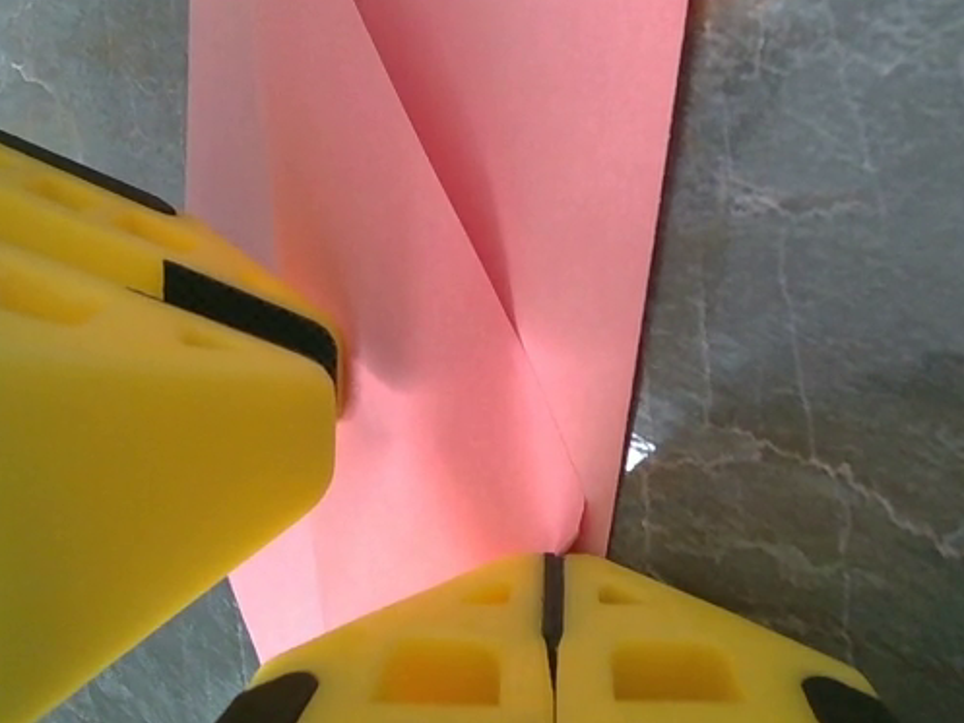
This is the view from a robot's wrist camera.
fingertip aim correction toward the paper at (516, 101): 5 millimeters left, 56 millimeters up
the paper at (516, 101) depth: 87 millimeters
